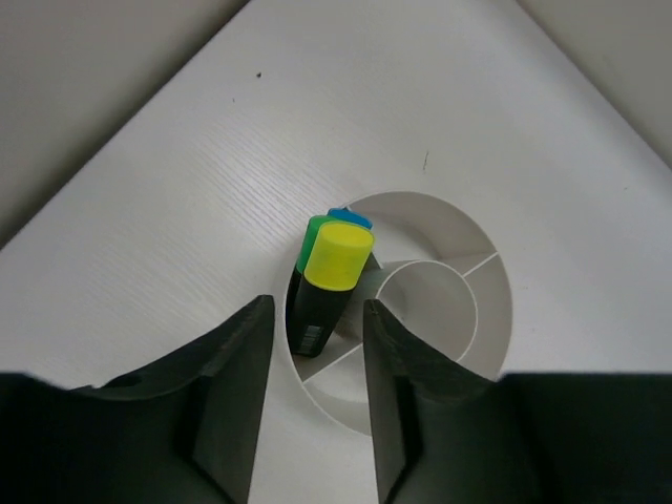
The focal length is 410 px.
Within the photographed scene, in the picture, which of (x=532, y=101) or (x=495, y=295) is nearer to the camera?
(x=495, y=295)

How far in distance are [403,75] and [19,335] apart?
0.350m

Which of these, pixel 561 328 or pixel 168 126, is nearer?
pixel 168 126

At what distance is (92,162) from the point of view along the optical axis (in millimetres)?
287

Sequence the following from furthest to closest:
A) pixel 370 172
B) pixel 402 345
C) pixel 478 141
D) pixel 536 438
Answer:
pixel 478 141
pixel 370 172
pixel 402 345
pixel 536 438

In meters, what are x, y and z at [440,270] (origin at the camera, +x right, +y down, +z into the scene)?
(0.061, 0.007, 0.230)

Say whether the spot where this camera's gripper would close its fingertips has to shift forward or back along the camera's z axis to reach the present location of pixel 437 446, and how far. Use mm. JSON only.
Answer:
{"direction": "back", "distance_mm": 96}

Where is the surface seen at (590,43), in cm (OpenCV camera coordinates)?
(24.0, -19.9, 37.6)

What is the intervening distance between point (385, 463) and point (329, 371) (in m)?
0.241

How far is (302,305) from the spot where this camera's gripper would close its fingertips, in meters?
0.064

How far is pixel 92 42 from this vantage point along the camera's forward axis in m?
0.228

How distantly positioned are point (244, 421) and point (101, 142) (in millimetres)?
269

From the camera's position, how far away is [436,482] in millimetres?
55

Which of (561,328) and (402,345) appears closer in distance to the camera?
(402,345)

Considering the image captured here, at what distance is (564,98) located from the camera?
1.292 feet

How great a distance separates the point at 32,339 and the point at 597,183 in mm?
496

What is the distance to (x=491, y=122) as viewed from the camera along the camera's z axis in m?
0.371

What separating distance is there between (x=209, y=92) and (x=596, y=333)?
1.331 feet

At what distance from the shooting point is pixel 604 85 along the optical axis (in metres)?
0.402

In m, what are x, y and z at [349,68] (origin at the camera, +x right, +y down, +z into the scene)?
(0.015, -0.157, 0.338)

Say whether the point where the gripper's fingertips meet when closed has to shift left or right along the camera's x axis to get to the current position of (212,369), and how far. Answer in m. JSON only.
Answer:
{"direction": "left", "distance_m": 0.018}

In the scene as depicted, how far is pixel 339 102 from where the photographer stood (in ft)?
1.097

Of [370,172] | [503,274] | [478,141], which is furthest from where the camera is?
[478,141]

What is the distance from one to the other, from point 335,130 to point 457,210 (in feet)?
0.427

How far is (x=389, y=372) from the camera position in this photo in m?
0.082

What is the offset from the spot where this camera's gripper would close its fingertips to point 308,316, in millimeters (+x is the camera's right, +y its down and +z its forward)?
(-7, 13, 65)

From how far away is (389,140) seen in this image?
0.344 metres
